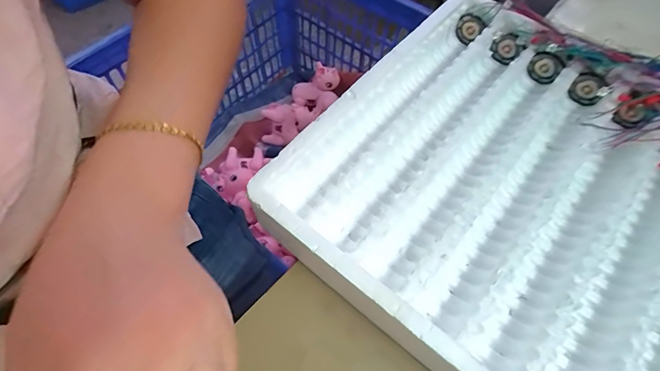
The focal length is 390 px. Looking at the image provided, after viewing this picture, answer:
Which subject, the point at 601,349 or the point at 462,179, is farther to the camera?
the point at 462,179

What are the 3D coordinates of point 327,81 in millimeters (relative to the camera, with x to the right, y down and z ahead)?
(-7, -308, 1156)

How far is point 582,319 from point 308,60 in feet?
3.898

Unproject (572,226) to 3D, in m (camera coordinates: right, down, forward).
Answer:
(0.150, 0.026, 0.242)

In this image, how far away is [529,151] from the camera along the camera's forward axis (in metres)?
0.264

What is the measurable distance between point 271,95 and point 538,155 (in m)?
1.103

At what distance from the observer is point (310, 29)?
113.2 cm

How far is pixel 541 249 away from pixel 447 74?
133 millimetres

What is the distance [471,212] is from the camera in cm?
21.9

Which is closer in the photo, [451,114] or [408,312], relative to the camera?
[408,312]

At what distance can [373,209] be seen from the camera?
24.7cm

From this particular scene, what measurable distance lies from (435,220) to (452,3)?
175 mm

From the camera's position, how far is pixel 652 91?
10.09 inches

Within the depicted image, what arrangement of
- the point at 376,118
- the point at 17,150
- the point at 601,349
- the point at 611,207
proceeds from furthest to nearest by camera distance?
the point at 376,118 > the point at 611,207 > the point at 601,349 > the point at 17,150

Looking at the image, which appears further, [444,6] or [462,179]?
[444,6]

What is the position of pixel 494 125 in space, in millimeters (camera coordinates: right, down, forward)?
(119, -43, 283)

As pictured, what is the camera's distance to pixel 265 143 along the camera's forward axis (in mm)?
1153

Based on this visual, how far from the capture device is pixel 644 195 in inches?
10.14

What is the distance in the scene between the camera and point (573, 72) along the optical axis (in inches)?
11.14

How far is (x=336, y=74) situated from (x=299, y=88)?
0.426 feet

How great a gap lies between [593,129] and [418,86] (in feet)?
0.397

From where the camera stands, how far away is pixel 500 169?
238 millimetres

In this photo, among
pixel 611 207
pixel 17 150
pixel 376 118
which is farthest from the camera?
pixel 376 118
